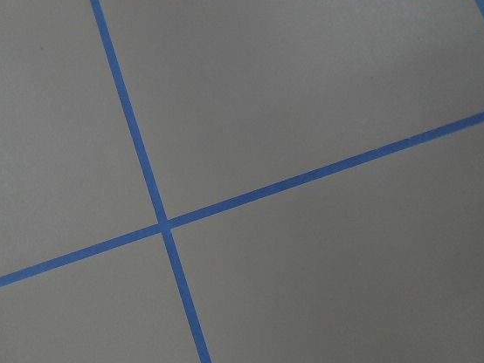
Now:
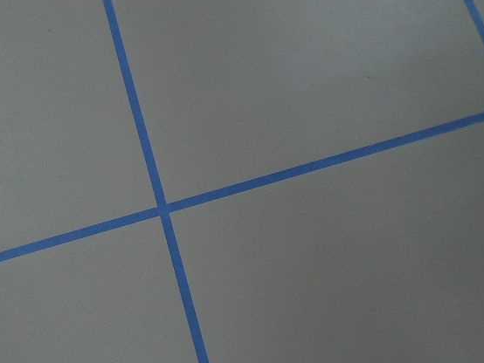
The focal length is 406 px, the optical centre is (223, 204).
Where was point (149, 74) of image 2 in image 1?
[144, 87]
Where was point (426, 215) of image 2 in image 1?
[438, 220]
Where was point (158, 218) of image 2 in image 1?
[159, 235]
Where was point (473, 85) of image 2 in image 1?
[483, 80]
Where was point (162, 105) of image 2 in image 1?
[158, 118]
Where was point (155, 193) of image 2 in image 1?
[155, 209]
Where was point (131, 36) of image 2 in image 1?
[124, 48]
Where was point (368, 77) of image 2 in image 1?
[370, 77]
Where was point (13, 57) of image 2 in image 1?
[7, 77]
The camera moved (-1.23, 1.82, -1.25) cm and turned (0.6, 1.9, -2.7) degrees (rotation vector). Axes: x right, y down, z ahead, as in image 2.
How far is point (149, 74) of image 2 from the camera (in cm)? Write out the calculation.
Match in image 1: (144, 87)
Lens distortion: small
Corrected for the turn = (144, 87) rotated by (-0.6, -1.9, 2.7) degrees = (136, 87)
Parallax in x = 136 - 149 = -13 px
Pixels from centre = 136 - 223 = -87 px
Depth = (focal length × move right - pixels from centre × move ahead) / parallax = (406 × (-1.23) - (-87) × (-1.25)) / (-13) = (-499.38 - 108.75) / (-13) = -608.13 / (-13) = 46.8 cm
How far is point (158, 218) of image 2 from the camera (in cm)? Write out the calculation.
Match in image 1: (159, 235)
Lens distortion: small
Corrected for the turn = (159, 235) rotated by (-0.6, -1.9, 2.7) degrees = (144, 236)
Parallax in y = 236 - 218 = 18 px
Pixels from centre = 236 - 204 = 32 px
Depth = (focal length × move down - pixels from centre × move ahead) / parallax = (406 × 1.82 - 32 × (-1.25)) / 18 = (738.92 - (-40)) / 18 = 778.92 / 18 = 43.3 cm
